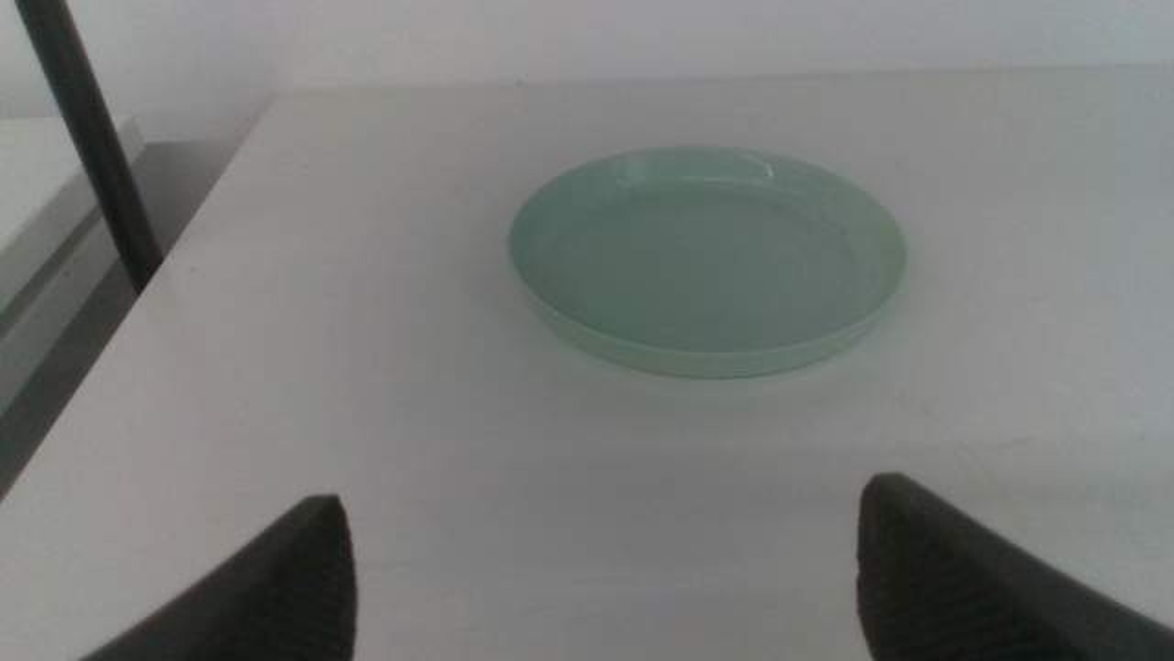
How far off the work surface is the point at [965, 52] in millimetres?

17 mm

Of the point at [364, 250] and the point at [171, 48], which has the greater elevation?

the point at [171, 48]

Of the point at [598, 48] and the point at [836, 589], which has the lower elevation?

the point at [836, 589]

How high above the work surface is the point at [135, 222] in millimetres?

25 mm

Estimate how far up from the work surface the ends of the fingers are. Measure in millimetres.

129 mm

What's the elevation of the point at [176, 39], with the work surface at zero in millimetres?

44 mm

